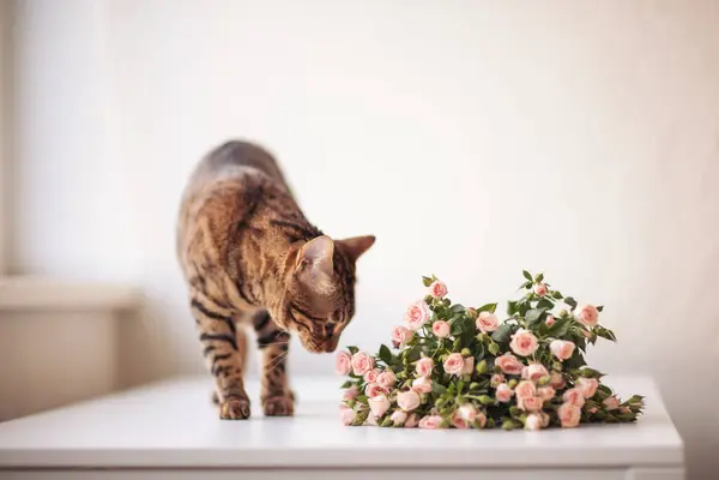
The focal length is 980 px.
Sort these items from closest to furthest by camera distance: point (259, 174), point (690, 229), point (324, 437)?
1. point (324, 437)
2. point (259, 174)
3. point (690, 229)

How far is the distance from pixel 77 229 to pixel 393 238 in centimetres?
73

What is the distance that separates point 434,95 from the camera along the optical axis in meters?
2.18

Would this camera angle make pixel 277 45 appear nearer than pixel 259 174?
No

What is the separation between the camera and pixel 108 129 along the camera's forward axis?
227 centimetres

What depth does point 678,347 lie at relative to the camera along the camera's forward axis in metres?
2.10

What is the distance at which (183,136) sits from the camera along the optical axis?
2273 mm

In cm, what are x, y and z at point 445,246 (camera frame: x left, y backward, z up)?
(-19, -217, -1)

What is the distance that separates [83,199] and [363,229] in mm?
650

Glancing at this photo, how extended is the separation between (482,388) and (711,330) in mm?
927

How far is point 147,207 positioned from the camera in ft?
7.49

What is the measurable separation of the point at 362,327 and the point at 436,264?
8.6 inches

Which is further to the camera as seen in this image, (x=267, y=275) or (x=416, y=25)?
(x=416, y=25)

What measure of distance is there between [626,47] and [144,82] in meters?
1.08

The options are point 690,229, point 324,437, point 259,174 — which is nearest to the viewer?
point 324,437

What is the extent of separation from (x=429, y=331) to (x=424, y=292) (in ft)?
2.40

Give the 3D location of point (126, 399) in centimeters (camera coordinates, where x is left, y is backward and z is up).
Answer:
(44, -184, -30)

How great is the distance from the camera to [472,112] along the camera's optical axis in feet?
7.10

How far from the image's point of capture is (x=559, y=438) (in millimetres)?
1205

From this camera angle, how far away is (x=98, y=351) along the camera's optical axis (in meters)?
2.13

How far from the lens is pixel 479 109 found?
216 centimetres

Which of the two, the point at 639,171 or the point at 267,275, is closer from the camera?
the point at 267,275

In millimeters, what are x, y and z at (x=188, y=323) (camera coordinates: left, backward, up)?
(397, -2285, -194)
